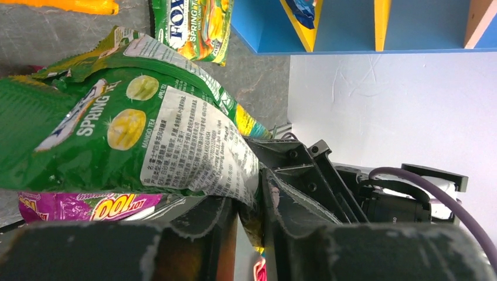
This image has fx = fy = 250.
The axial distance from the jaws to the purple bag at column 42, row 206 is 0.6 in.
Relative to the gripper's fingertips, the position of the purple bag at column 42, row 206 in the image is lower.
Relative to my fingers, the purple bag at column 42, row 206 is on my left.
